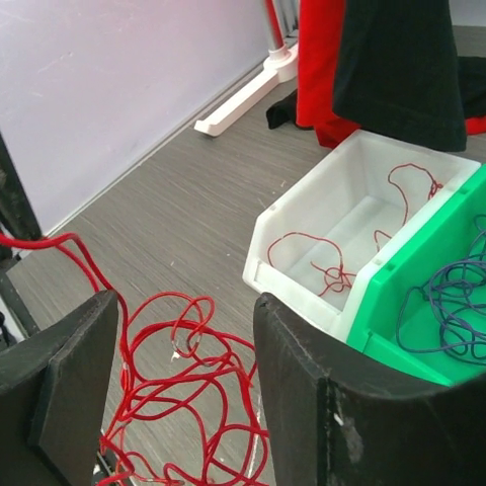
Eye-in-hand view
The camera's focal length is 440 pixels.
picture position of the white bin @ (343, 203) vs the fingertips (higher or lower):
higher
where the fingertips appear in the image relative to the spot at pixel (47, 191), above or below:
below
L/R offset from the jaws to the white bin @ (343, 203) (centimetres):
16.1 right
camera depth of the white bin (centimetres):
45.0
